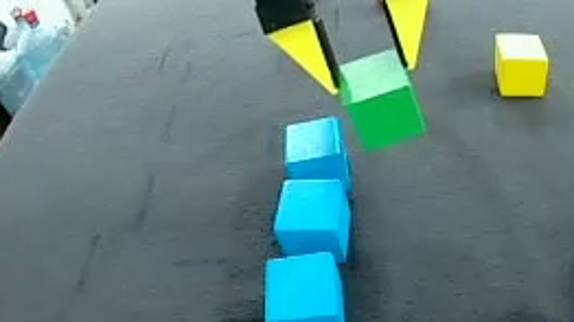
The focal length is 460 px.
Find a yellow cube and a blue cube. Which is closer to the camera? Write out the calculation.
Yellow cube: at (522, 62), depth ≈ 25.2 cm
Blue cube: at (303, 285), depth ≈ 19.1 cm
Depths: 19.1 < 25.2
Answer: blue cube
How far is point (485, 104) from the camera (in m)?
0.276
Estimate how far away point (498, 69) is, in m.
0.272
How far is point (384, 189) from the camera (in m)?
0.251
